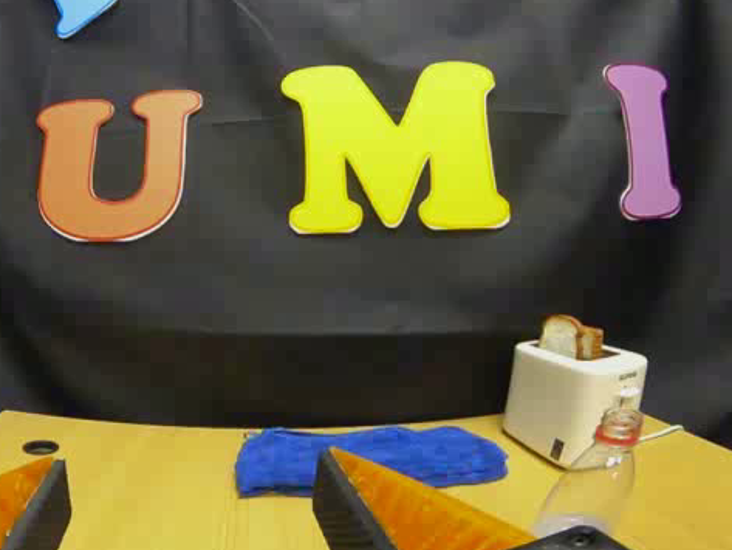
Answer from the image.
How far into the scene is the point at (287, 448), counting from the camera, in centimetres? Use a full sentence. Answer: The camera sees the point at (287, 448) at a depth of 56 cm.
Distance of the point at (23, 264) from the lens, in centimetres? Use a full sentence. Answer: Seen from the camera, the point at (23, 264) lies at a depth of 63 cm.
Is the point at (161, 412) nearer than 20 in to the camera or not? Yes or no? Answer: no
